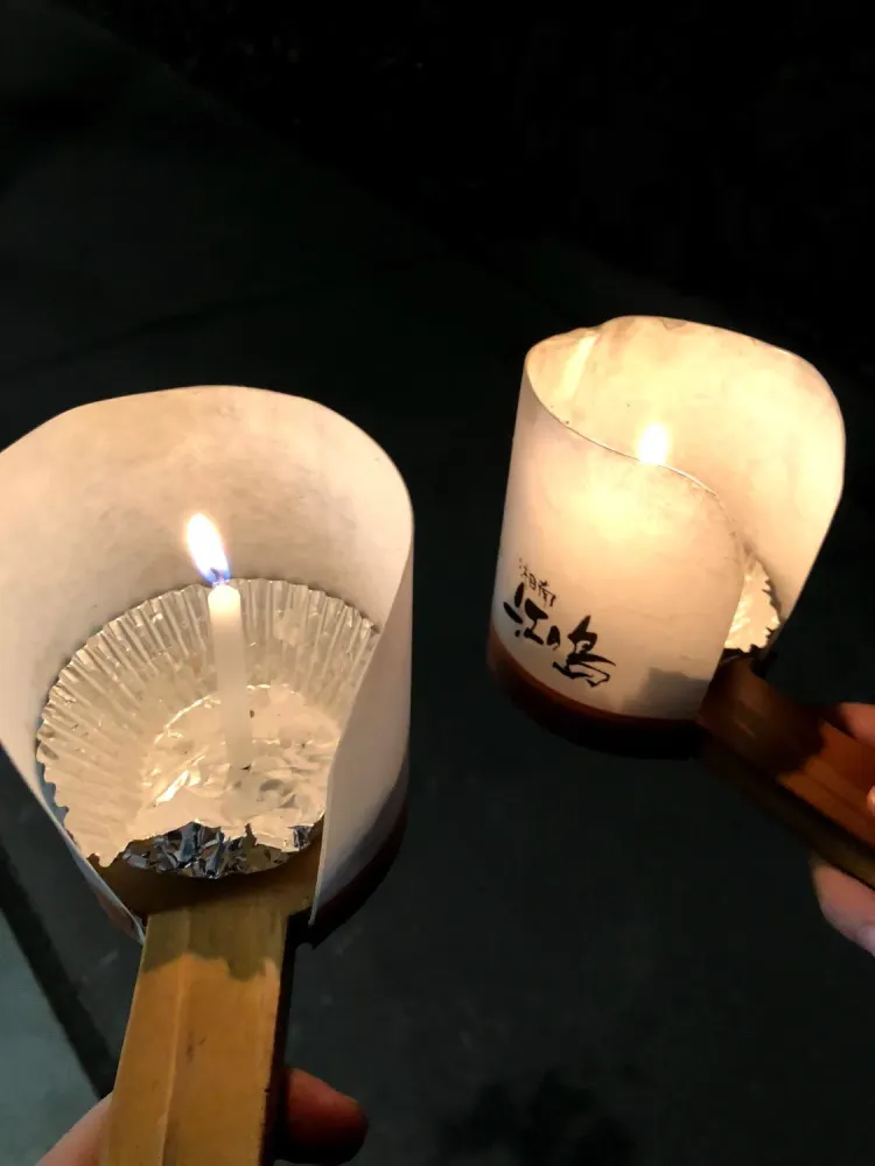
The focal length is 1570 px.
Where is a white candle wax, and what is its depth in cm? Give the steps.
Position in the image: (232, 672)
Endpoints: (223, 583), (242, 767)
Apparent size = √((242 - 223)² + (767 - 583)²) = 185 px
Physical size ≈ 4.0 cm
Depth = focal length · physical size / apparent size = 1570 · 4.0 / 185 = 33.9 cm
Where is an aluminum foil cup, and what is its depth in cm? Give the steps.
Position in the image: (175, 736)
Endpoints: (61, 815), (373, 626)
Apparent size = √((373 - 61)² + (815 - 626)²) = 365 px
Physical size ≈ 8.6 cm
Depth = focal length · physical size / apparent size = 1570 · 8.6 / 365 = 37.0 cm
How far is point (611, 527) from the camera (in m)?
0.340
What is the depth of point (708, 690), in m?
0.358
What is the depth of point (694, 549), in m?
0.329
